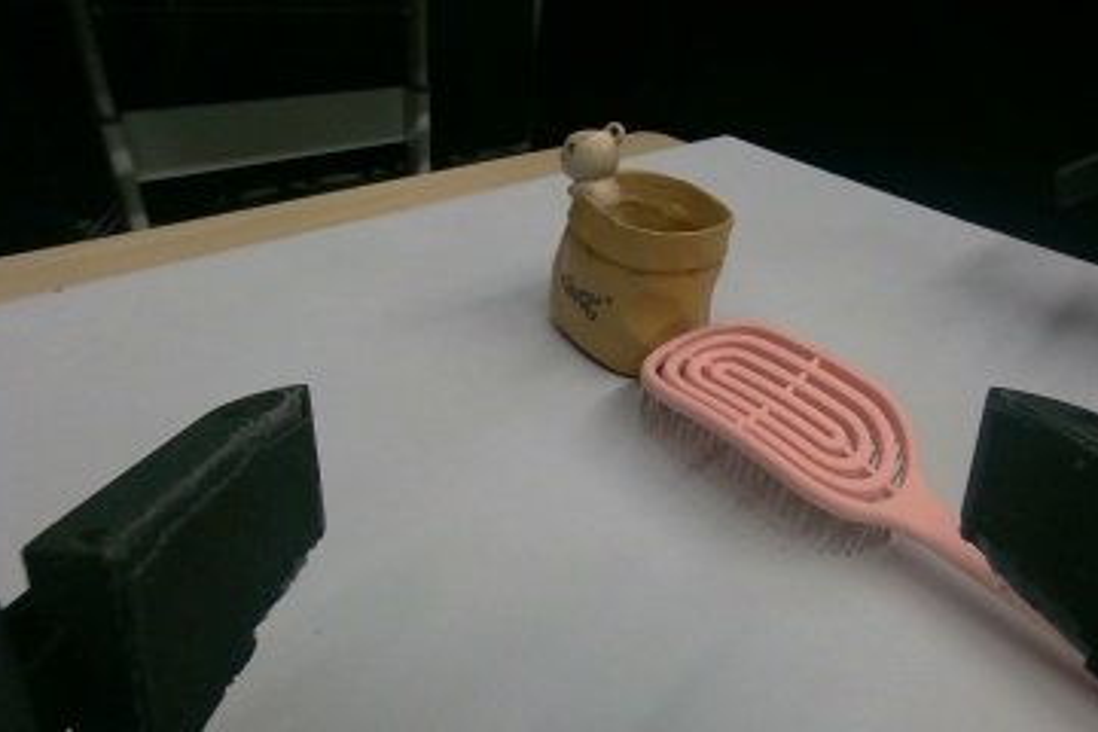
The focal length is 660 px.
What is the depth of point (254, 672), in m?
0.188
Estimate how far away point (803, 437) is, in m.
0.255
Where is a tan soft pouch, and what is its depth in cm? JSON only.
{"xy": [642, 248], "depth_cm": 28.6}
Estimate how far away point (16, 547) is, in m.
0.211
